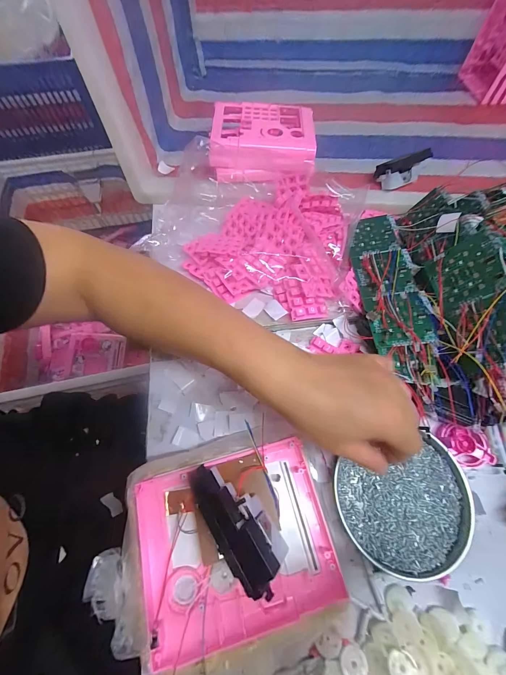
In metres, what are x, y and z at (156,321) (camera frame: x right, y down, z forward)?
(-0.080, -0.013, 0.230)

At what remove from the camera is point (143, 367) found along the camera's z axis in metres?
0.62

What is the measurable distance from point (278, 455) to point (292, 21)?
2.638 ft

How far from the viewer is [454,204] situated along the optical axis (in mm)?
371

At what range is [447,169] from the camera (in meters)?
0.47

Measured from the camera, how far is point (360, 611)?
10.04 inches

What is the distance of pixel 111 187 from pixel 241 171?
2.690ft

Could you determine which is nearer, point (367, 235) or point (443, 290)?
point (443, 290)

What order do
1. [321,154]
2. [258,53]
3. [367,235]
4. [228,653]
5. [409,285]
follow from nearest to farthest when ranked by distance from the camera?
[228,653] → [409,285] → [367,235] → [321,154] → [258,53]

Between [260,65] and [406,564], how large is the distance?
0.91 metres

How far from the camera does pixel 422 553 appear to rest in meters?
0.26

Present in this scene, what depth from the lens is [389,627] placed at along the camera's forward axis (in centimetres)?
24.9

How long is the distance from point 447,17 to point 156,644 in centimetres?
102.5

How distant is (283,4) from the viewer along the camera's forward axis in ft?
1.79

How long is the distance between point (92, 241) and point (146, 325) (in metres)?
0.10

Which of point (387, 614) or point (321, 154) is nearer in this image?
point (387, 614)

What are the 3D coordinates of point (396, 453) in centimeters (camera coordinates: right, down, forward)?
(11.3, 9.2, 21.9)

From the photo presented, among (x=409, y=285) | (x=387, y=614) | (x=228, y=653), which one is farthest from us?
(x=409, y=285)

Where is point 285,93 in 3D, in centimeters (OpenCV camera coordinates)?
(6.8, -51.4, 58.5)

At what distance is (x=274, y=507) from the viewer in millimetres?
255

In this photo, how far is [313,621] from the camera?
22.4cm

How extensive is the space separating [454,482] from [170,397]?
325 millimetres

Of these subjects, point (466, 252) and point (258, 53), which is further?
point (258, 53)
